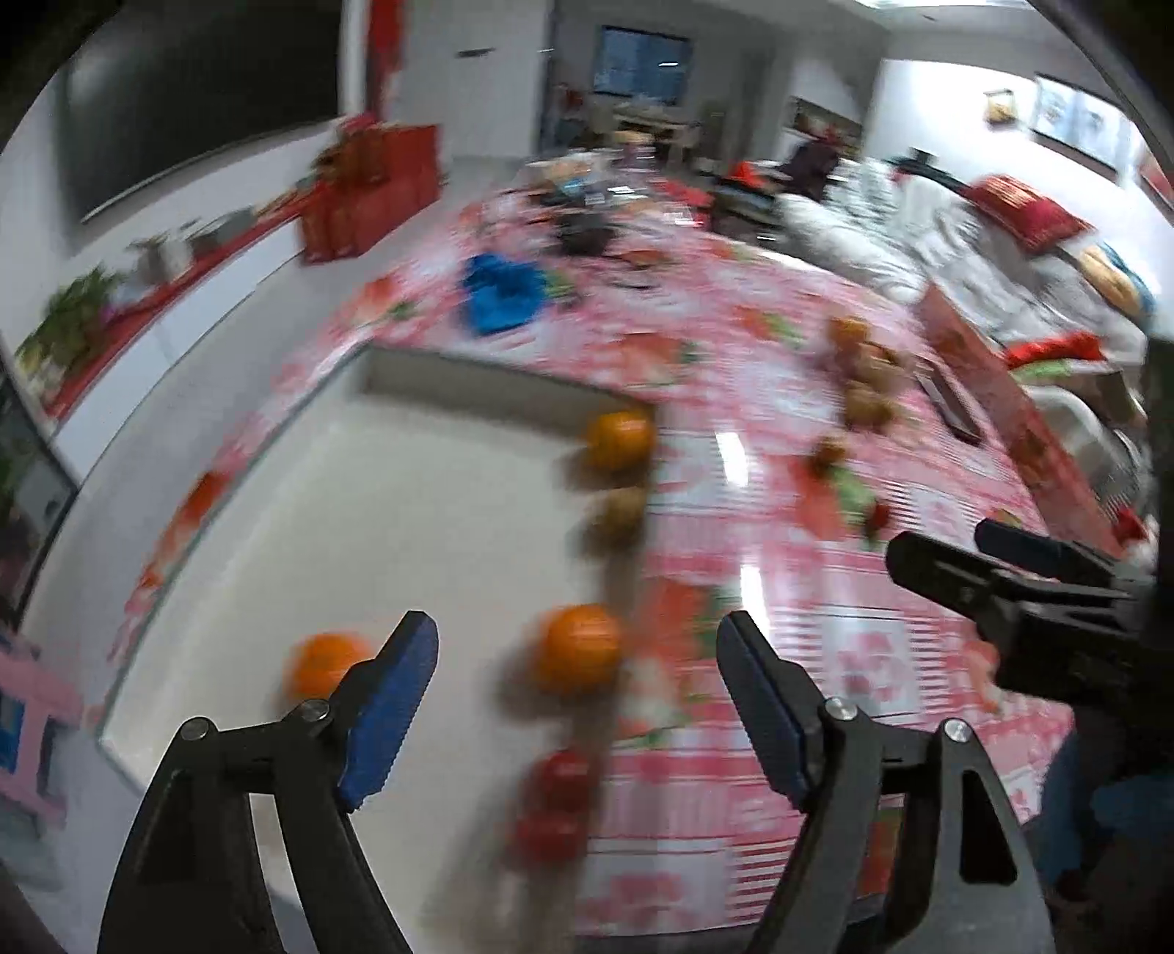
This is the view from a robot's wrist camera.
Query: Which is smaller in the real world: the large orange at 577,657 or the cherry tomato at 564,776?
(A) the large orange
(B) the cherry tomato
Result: (B)
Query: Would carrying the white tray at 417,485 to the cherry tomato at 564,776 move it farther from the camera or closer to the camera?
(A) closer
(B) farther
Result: (A)
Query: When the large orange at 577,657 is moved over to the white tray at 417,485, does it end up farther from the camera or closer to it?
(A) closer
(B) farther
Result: (B)
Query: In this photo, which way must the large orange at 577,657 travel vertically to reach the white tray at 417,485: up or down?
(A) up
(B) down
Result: (A)
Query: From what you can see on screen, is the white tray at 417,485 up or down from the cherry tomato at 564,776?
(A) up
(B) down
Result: (A)
